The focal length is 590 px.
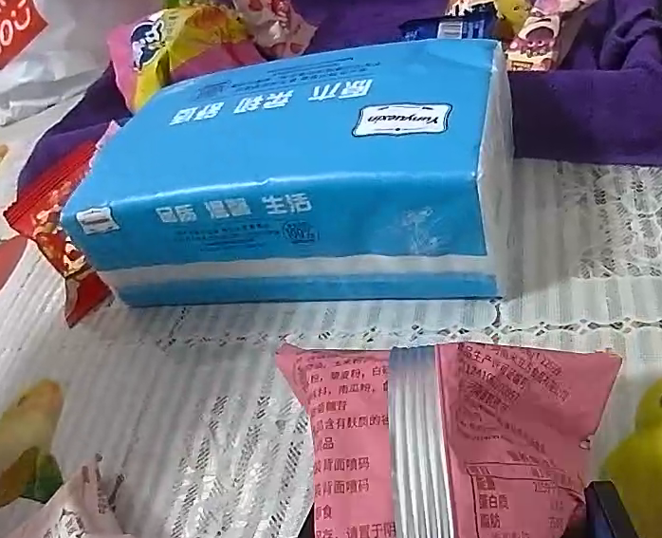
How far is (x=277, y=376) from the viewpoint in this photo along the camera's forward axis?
18.9cm

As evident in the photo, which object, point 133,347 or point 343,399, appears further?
point 133,347

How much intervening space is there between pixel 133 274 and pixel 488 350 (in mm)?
154

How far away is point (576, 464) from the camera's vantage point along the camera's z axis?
102mm

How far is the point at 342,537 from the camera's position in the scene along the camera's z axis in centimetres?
8.4

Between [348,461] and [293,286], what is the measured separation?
113 millimetres

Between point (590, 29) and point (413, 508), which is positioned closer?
point (413, 508)

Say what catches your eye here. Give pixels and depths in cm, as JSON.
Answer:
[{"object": "pink snack packet", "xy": [446, 516], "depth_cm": 8.1}]

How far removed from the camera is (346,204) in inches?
6.49

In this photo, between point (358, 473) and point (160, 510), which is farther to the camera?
point (160, 510)

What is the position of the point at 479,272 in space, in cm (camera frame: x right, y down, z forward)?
(4.5, 0.1, 17.2)

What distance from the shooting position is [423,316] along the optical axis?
0.615 ft

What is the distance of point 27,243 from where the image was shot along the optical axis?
321 mm

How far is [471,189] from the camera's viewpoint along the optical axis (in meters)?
0.15

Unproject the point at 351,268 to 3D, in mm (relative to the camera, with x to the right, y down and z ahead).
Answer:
(6, 0, 187)

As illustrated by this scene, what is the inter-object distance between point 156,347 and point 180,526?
77 mm

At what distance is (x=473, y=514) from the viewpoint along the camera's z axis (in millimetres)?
81

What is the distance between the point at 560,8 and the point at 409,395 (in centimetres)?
25.2
